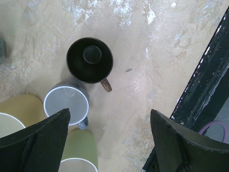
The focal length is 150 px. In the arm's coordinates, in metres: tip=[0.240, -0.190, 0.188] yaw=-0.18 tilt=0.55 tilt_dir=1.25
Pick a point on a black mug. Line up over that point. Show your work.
Black mug: pixel (89, 60)
Spot straight below the gripper: (107, 82)
Error right in the picture ~ -0.032 m
Error up in the picture ~ 0.028 m
Picture right, in the arm's axes = (cos(yaw), sin(yaw)) = (cos(-0.18), sin(-0.18)) = (0.984, -0.179)
Picture up, in the arm's axes = (-sin(yaw), cos(yaw)) = (0.179, 0.984)
Move = error right * picture right + error up * picture up = -0.032 * (0.984, -0.179) + 0.028 * (0.179, 0.984) = (-0.026, 0.033) m
Goal = tip + move = (0.240, -0.190) + (-0.026, 0.033) = (0.214, -0.157) m
Distance to move = sqrt((-0.026)**2 + 0.033**2) = 0.042 m
Lined up already (within 0.02 m)? 0.042 >= 0.02, so no
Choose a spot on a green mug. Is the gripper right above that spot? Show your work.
Green mug: pixel (78, 154)
Spot straight below the gripper: (107, 82)
Error right in the picture ~ -0.052 m
Error up in the picture ~ -0.123 m
Picture right, in the arm's axes = (cos(yaw), sin(yaw)) = (cos(-0.18), sin(-0.18)) = (0.984, -0.179)
Picture up, in the arm's axes = (-sin(yaw), cos(yaw)) = (0.179, 0.984)
Move = error right * picture right + error up * picture up = -0.052 * (0.984, -0.179) + (-0.123) * (0.179, 0.984) = (-0.073, -0.112) m
Goal = tip + move = (0.240, -0.190) + (-0.073, -0.112) = (0.167, -0.302) m
Distance to move = sqrt((-0.073)**2 + (-0.112)**2) = 0.134 m
Lined up (within 0.02 m)? 0.134 >= 0.02, so no
